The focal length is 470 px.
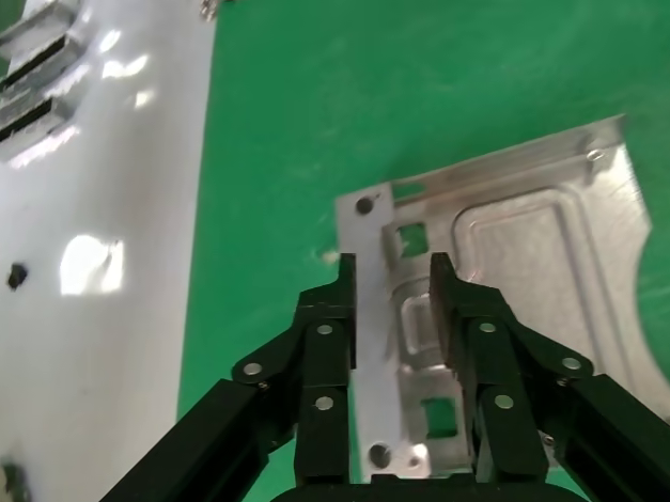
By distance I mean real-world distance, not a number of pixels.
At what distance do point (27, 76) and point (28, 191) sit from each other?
0.429ft

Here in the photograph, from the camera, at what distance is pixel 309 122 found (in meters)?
0.27

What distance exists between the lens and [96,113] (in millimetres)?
445

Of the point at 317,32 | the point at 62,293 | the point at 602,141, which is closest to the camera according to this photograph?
the point at 602,141

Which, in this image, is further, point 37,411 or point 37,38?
point 37,38

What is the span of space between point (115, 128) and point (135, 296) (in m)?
0.17

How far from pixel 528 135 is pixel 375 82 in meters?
0.09

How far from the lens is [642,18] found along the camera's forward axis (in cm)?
19.5

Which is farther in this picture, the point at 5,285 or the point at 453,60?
the point at 5,285

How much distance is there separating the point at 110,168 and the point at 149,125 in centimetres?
4.9

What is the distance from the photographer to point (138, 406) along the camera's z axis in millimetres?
323

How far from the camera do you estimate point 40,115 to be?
0.46m

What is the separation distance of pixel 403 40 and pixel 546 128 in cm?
9.6

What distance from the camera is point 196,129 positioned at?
15.14 inches

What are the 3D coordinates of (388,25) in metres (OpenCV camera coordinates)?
(0.030, -0.126, 0.258)

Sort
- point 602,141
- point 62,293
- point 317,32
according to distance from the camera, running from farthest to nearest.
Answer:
point 62,293
point 317,32
point 602,141

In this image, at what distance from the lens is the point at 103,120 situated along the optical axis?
1.435ft

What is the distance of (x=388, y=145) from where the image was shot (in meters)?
0.24

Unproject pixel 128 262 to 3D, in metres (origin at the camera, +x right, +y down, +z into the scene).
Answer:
(-0.158, 0.009, 0.366)

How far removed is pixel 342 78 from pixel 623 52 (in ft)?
0.46

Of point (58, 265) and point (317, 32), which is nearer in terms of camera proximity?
point (317, 32)

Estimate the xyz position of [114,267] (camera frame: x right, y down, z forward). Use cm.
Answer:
(-17.1, 1.3, 37.1)

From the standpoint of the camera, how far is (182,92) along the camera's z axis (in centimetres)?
40.7
